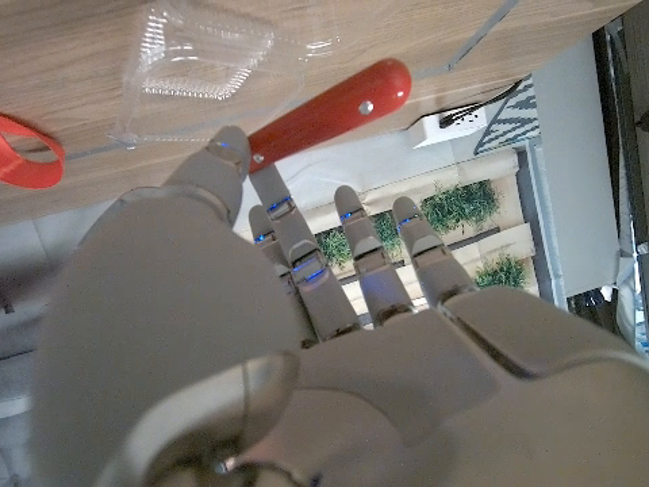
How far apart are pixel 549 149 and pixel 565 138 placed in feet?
0.309

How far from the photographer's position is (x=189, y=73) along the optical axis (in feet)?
0.863

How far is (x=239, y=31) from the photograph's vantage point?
23.0 cm

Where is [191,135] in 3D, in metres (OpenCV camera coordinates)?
(-0.139, -0.102, 0.307)

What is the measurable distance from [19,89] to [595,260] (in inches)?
82.02

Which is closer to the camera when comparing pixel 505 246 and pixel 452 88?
pixel 452 88

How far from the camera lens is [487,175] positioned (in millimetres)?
781

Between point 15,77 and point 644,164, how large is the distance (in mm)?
2098

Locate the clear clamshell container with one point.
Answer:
(207, 65)

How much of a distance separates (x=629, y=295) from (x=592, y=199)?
49.5 centimetres

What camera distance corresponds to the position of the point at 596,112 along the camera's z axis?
59.89 inches

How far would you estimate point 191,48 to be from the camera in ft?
0.758

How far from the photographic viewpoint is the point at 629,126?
4.886ft

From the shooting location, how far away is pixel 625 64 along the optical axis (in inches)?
57.65

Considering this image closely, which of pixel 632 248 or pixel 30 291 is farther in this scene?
pixel 632 248

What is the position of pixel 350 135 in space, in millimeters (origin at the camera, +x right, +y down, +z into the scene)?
(53, -204, 637)

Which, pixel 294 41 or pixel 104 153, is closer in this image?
pixel 294 41

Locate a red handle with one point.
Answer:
[329,114]

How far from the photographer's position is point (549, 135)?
4.848ft
